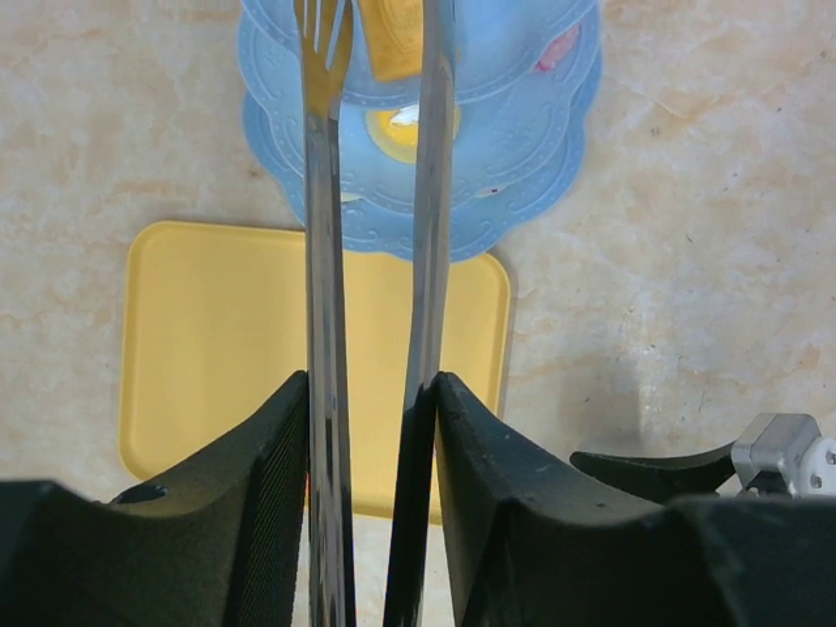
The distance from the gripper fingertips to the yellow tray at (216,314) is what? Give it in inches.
13.4 inches
